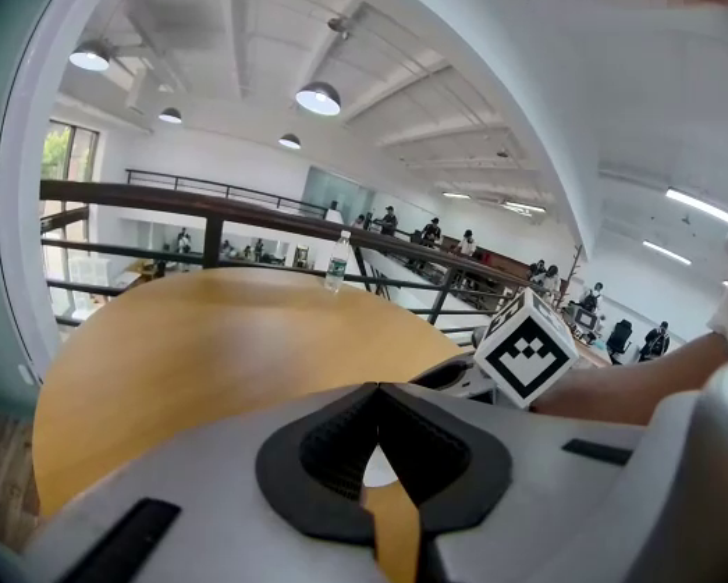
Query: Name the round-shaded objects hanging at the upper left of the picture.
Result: Ceiling lamps
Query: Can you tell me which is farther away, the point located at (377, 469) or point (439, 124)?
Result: point (439, 124)
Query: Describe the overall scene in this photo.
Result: A gripper with black fingers is held over a round wooden table beside a dark railing, with a clear bottle standing near the table's far edge. Beyond the railing is a large white-walled indoor space with hanging lamps and several people in the background. A white cube with black square patterns is on the right, next to someone's arm.
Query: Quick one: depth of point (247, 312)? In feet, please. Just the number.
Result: 1.7
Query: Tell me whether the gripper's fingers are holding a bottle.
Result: No, the gripper isn't holding a bottle.
